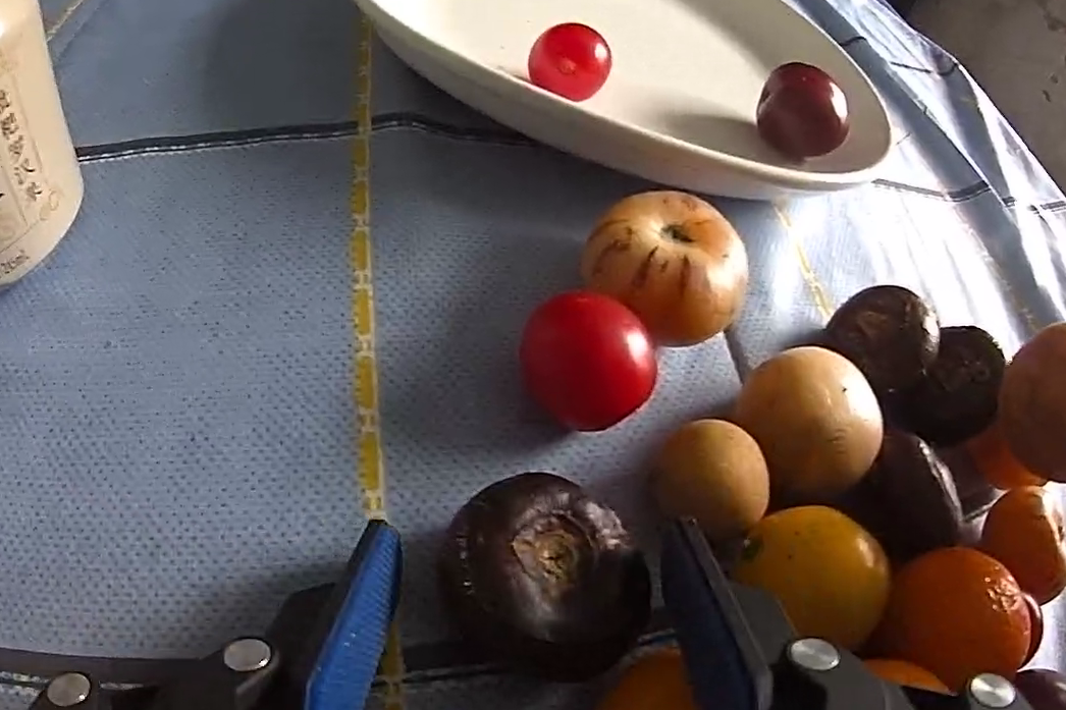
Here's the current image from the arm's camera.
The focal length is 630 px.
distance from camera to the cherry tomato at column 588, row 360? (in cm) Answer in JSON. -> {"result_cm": 13.6}
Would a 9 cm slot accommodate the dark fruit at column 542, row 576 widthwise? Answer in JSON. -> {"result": true}
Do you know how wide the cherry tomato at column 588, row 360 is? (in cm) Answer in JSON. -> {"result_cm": 3.2}
